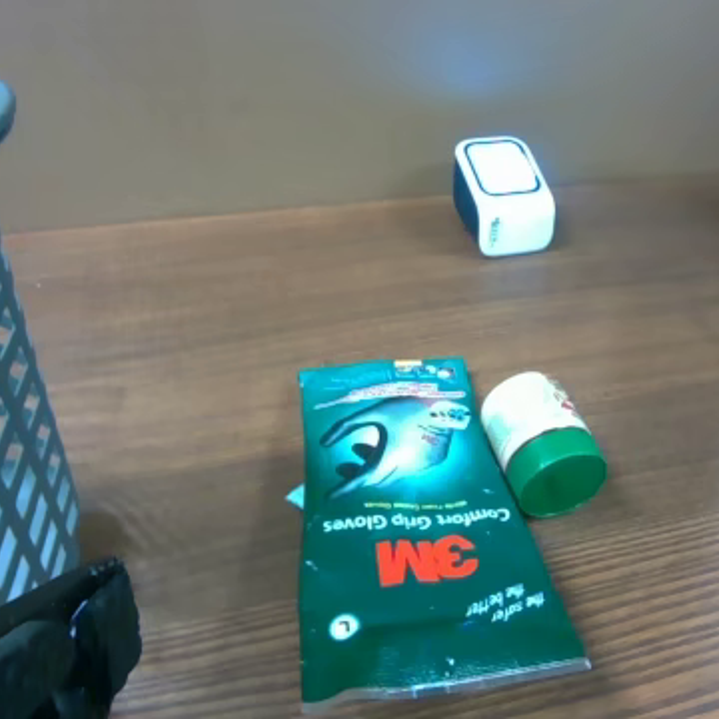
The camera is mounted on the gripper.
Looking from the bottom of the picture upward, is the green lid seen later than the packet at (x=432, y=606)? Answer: Yes.
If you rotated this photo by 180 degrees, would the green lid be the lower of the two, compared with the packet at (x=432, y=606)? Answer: Yes.
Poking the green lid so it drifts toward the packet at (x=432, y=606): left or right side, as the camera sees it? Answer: Right.
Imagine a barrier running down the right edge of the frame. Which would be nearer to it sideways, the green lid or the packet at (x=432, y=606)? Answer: The green lid.
